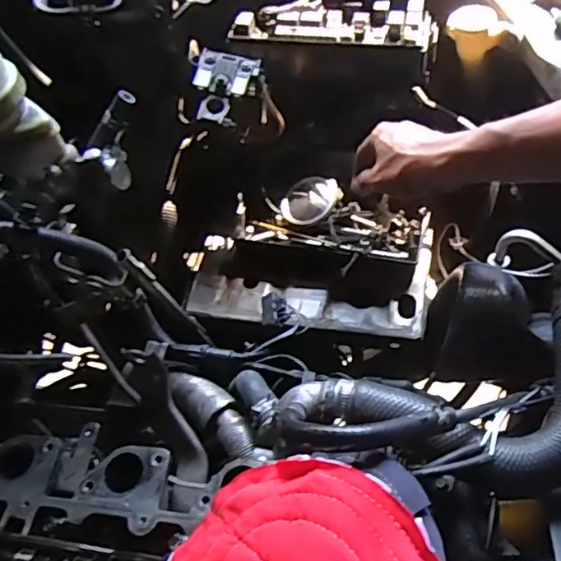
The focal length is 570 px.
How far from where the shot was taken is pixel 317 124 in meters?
0.694

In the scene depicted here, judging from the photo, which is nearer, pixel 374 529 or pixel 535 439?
pixel 374 529

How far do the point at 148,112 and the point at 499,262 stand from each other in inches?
17.02

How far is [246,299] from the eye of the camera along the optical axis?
68.0 centimetres

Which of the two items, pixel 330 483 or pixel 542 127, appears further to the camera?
pixel 542 127

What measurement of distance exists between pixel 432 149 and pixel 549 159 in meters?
0.103

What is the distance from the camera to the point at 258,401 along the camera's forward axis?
1.640ft

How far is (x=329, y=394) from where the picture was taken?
0.442 m

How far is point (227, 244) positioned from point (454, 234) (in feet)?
0.949

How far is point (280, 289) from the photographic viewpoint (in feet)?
2.261

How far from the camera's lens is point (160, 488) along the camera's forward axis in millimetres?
457

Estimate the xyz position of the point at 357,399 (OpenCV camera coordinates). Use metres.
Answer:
(0.060, 0.092, 0.431)

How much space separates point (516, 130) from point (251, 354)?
30.4cm

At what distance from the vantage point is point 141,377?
1.886ft

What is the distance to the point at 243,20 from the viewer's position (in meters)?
0.679

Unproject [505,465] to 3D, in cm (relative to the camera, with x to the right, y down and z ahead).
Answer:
(16.2, 13.4, 38.7)

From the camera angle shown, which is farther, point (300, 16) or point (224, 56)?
point (300, 16)

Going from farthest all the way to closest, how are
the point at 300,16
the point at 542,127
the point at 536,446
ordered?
the point at 300,16 → the point at 542,127 → the point at 536,446

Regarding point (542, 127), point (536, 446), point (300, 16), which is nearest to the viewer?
point (536, 446)

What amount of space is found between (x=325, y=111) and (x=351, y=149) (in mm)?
52

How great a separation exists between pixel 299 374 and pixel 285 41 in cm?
37.6

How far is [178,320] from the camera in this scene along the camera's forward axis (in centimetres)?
58.2

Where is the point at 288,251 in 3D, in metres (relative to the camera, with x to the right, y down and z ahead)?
(0.011, -0.032, 0.677)
